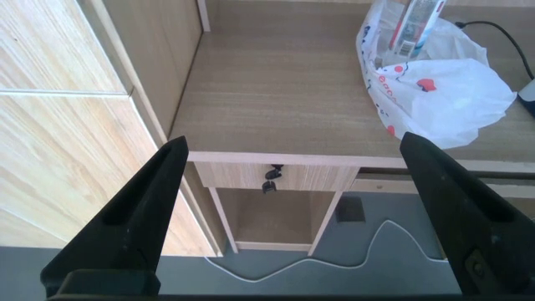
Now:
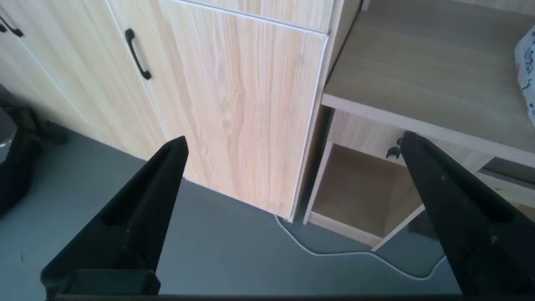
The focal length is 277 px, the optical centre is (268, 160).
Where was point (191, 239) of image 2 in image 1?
out of view
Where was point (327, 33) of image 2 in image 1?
[128, 93]
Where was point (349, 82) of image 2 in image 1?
[195, 126]
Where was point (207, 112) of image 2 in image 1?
[58, 192]
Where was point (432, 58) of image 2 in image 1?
[284, 71]
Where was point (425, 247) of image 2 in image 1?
[356, 233]
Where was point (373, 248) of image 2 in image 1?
[309, 253]
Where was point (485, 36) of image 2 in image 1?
[332, 34]
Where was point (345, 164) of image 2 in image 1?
hidden
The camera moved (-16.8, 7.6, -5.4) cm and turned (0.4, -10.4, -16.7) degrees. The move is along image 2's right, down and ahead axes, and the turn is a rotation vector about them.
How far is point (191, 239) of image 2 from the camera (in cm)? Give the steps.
In image 1: out of view, so can't triangulate
Depth ≈ 104.3 cm
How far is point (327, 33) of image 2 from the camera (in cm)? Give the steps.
In image 1: (128, 93)
Lens distortion: small
Corrected for the turn = (128, 93) rotated by (-0.4, 10.4, 16.7) degrees = (209, 71)
Disparity in x = 209 - 327 = -118 px
Pixels from centre = 209 - 268 = -59 px
Depth = (focal length * move right - pixels from centre * move ahead) / disparity = (277 * (-16.8) - (-59) * (-5.4)) / (-118) = (-4653.6 - 318.6) / (-118) = -4972.2 / (-118) = 42.1 cm
